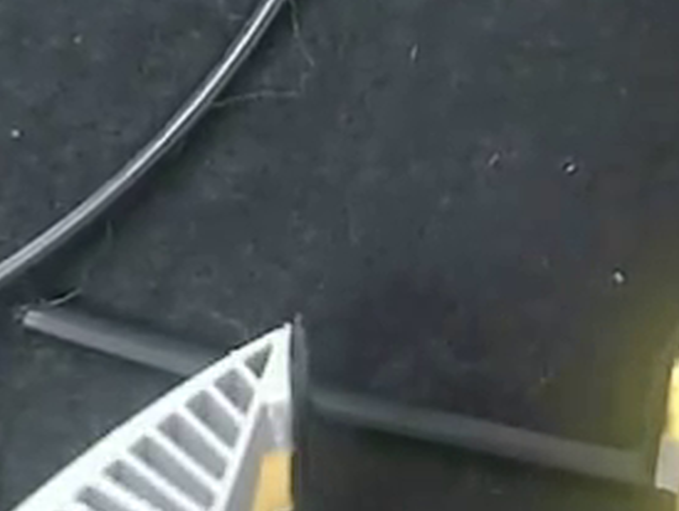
Query: Say the depth of the surface at (630, 297). Give it in inches.
Result: The depth of the surface at (630, 297) is 6.2 inches.
Query: What's the depth to the surface at (282, 356)? Give it in inches.
Result: From the look of it, the surface at (282, 356) is 5.0 inches from the camera.
Query: The surface at (337, 35) — depth? Give it in inches.
Result: Seen from the camera, the surface at (337, 35) lies at a depth of 6.0 inches.
Query: Please report the distance between the lens and the surface at (18, 425). Give it in inches.
Result: The surface at (18, 425) lies at roughly 5.8 inches from the camera.
Query: Determine whether the surface at (53, 248) or the surface at (211, 457) is closer to the camera.
Result: When the surface at (53, 248) and the surface at (211, 457) are compared by distance to the camera, the closer is the surface at (211, 457).
Query: Tell me how far it is between the surface at (282, 356) and the surface at (211, 457). Give it in inches.
Result: The surface at (211, 457) lies at a distance from the surface at (282, 356) of about 0.7 inches.
